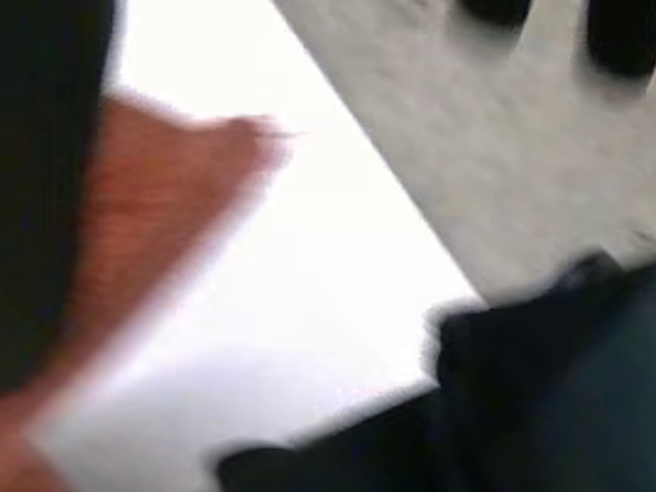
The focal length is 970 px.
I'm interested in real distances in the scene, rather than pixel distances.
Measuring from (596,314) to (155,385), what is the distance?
0.651 feet

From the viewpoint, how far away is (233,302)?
38.6 cm

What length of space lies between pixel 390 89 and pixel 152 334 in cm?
33.5

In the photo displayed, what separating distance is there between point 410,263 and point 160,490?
289 mm

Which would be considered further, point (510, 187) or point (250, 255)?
point (510, 187)

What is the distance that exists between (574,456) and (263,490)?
0.054m

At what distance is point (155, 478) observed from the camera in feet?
0.962

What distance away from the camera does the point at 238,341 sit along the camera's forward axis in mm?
372

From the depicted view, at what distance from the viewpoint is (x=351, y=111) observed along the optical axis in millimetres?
640

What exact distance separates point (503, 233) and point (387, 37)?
14.3 cm

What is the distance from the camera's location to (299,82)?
0.600 metres

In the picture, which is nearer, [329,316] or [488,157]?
[329,316]

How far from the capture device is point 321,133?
0.576 meters

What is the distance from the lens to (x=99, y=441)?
0.939 ft

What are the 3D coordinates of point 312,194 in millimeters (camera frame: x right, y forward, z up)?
(-7, 506, 26)

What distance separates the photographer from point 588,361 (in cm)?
14.9

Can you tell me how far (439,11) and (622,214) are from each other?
0.556ft

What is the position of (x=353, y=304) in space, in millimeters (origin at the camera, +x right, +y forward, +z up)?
(13, 465, -28)

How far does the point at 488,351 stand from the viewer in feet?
0.514

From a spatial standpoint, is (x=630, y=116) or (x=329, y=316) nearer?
(x=329, y=316)

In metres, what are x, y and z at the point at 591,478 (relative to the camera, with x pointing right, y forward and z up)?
(0.041, 0.146, -0.037)
